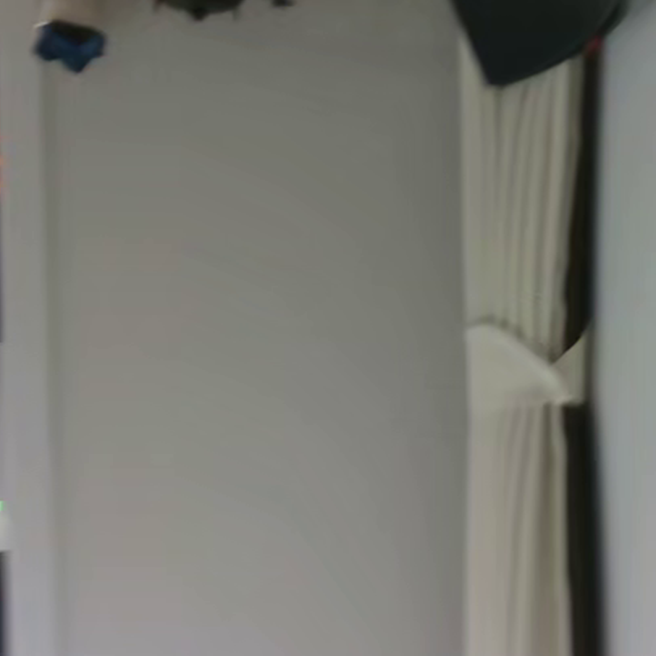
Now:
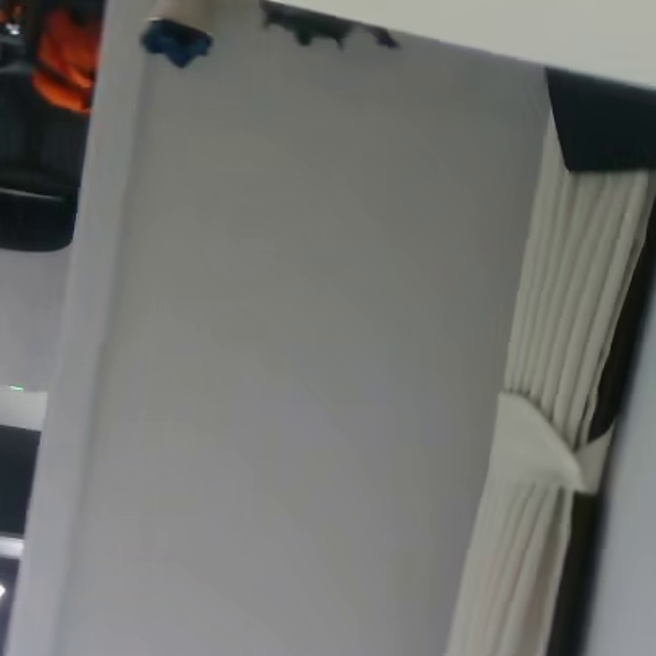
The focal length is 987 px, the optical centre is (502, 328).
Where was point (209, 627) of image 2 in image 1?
[221, 635]
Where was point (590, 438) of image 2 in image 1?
[566, 346]
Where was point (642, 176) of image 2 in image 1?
[564, 68]
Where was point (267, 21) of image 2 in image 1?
[157, 3]
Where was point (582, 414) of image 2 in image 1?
[552, 323]
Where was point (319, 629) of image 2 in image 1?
[334, 614]
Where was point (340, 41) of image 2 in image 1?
[235, 10]
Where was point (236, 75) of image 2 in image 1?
[136, 66]
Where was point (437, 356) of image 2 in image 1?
[398, 314]
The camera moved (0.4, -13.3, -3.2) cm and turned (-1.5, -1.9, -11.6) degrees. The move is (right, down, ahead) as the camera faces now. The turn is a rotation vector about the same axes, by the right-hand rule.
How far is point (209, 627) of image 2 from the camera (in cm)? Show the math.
Match in image 1: (221, 635)
Lens distortion: small
With the camera's turn undone = (221, 635) rotated by (1.5, 1.9, 11.6) degrees = (205, 546)
Parallax in y = 546 - 627 = -81 px
Pixels from centre = 546 - 328 = 218 px
Depth = (focal length * move down - pixels from centre * move ahead) / parallax = (987 * (-13.3) - 218 * (-3.2)) / (-81) = (-13127.1 - (-697.6)) / (-81) = -12429.5 / (-81) = 153.5 cm
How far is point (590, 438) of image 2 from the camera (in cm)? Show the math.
Match in image 1: (566, 346)
Lens distortion: small
With the camera's turn undone = (566, 346) rotated by (1.5, 1.9, 11.6) degrees = (596, 336)
Parallax in y = 336 - 438 = -102 px
Pixels from centre = 336 - 328 = 8 px
Depth = (focal length * move down - pixels from centre * move ahead) / parallax = (987 * (-13.3) - 8 * (-3.2)) / (-102) = (-13127.1 - (-25.6)) / (-102) = -13101.5 / (-102) = 128.4 cm
